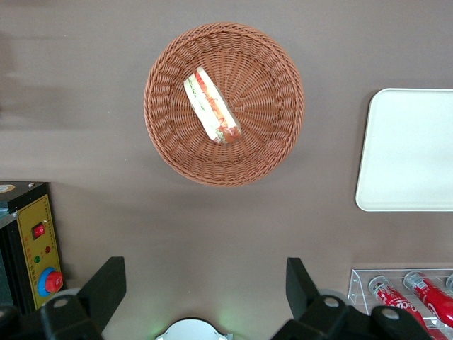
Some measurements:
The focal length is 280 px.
[request] Where along the depth axis is the small triangular white-bread sandwich at pixel column 211, row 106, counting from the camera?
[reply] 17.9in
[request] How broad is the round brown wicker basket at pixel column 275, row 134?
[reply] 11.4in
[request] Could you estimate how far the round brown wicker basket at pixel column 275, row 134 is from the camera?
[reply] 21.6in
